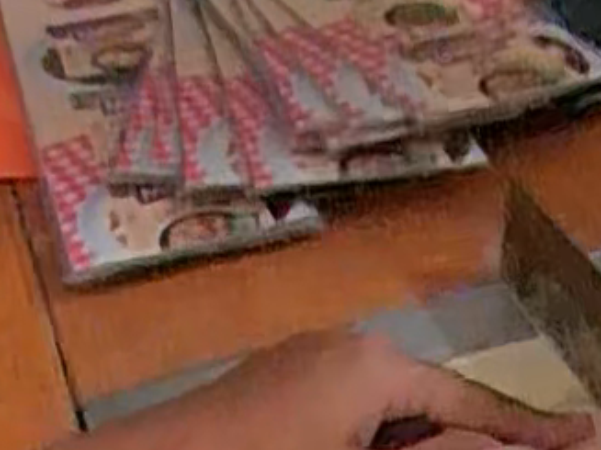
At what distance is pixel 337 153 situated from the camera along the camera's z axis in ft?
2.111

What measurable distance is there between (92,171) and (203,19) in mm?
228

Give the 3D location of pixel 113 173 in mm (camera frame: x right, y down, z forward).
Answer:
(-106, -29, 685)

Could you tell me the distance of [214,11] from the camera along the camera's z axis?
90.1cm

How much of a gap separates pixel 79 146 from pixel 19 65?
129 mm

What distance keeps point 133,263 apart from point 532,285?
0.657 ft

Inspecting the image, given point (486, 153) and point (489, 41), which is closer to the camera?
point (486, 153)

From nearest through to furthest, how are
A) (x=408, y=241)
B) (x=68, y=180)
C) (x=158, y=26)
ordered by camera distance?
(x=408, y=241)
(x=68, y=180)
(x=158, y=26)

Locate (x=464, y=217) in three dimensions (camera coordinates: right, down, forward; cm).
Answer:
(8.3, -0.4, 61.0)

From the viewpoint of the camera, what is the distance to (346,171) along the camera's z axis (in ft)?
2.124

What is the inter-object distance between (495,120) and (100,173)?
0.226 metres

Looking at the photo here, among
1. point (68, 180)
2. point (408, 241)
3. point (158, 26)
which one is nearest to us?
point (408, 241)

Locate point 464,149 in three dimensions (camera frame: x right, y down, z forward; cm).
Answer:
(8.8, -4.1, 64.6)

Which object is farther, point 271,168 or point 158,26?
point 158,26

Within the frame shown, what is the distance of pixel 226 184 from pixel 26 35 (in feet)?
1.057

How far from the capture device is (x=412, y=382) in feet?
1.487

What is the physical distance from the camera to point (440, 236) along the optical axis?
60.9 centimetres

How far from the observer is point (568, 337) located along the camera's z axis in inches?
21.04

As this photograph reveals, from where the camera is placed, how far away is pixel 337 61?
72.5 centimetres

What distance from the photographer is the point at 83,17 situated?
878mm

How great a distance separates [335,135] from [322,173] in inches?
0.85

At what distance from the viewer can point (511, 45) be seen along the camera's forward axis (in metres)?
0.717
